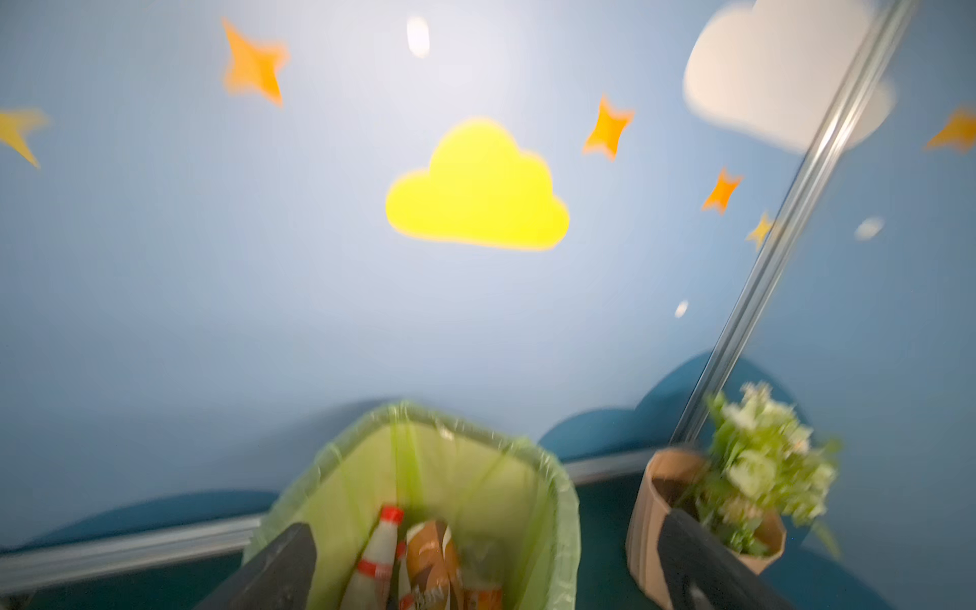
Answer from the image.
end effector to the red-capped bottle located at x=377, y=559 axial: 18.4 cm
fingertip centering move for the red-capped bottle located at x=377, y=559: left: 11.5 cm / down: 29.9 cm
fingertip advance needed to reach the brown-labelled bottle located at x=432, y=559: 18.8 cm
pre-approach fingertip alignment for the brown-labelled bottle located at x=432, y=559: left: 5.3 cm / down: 30.7 cm
